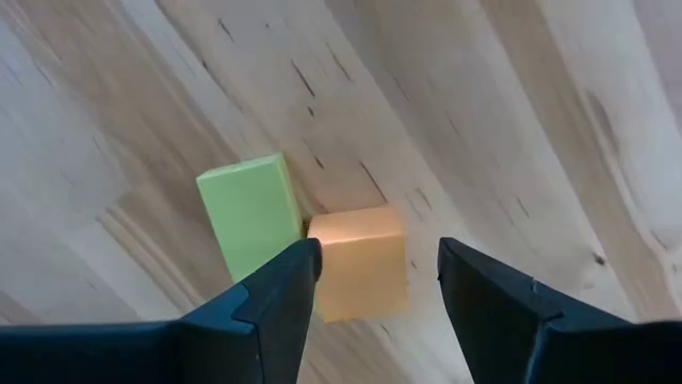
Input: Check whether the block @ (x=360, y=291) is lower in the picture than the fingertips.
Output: Yes.
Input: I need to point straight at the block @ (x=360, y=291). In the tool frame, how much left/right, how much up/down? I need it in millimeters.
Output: It's 6 mm to the left and 20 mm down.
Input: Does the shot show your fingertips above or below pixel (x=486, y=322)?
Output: In the shot, the fingertips are above pixel (x=486, y=322).
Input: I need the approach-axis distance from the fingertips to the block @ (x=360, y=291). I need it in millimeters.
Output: 7 mm ahead.
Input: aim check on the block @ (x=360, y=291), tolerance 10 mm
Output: No.
